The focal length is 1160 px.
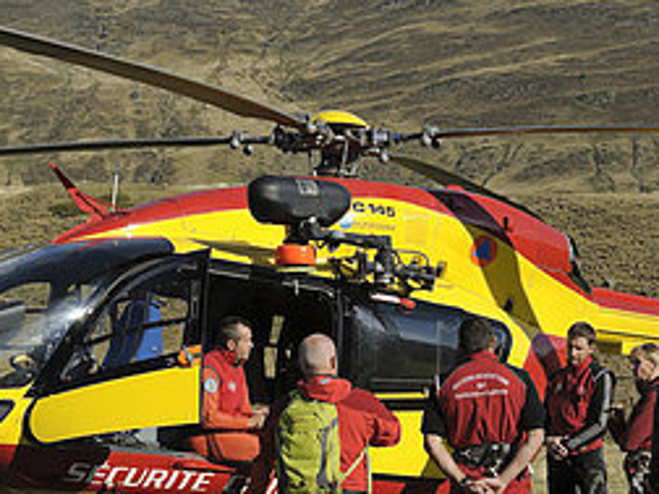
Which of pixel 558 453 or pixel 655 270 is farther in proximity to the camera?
pixel 655 270

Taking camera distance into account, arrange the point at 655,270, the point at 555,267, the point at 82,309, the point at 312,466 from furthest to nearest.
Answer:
1. the point at 655,270
2. the point at 555,267
3. the point at 82,309
4. the point at 312,466

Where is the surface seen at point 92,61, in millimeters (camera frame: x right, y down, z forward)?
(-1516, -1191, 7604)

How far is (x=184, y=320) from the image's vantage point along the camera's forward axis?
351 inches

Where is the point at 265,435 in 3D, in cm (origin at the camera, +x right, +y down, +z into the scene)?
(-38, 112, 688)

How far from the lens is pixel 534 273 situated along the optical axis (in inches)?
415

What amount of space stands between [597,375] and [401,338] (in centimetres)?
162

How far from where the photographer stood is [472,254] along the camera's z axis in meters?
10.2

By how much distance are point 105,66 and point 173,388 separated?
2331 mm

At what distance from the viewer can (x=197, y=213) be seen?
9410 millimetres

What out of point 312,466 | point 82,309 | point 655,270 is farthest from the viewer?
point 655,270

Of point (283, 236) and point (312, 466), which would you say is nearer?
point (312, 466)

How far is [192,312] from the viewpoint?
8.94m

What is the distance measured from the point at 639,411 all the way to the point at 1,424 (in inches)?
177

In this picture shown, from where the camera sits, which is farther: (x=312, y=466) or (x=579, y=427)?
(x=579, y=427)

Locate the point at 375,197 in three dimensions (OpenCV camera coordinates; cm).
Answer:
(39, -42, 982)

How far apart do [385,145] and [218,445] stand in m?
2.84

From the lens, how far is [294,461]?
6.36 metres

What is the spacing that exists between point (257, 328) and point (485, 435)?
320 cm

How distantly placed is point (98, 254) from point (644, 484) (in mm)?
4308

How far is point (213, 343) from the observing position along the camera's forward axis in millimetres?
8943

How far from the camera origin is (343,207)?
8663mm

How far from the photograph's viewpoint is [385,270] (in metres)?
9.12
